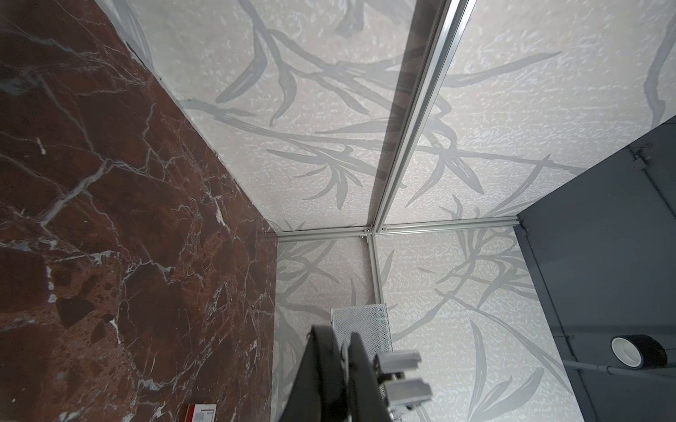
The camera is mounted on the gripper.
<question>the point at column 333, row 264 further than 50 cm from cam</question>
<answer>yes</answer>
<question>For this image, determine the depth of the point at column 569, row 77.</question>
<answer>40.2 cm</answer>
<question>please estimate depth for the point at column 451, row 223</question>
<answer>94.8 cm</answer>
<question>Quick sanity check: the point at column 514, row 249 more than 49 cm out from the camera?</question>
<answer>yes</answer>
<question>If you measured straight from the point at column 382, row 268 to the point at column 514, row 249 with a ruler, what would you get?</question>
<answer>51.6 cm</answer>
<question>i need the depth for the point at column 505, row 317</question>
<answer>82.9 cm</answer>
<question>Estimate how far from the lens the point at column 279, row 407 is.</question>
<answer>74.3 cm</answer>
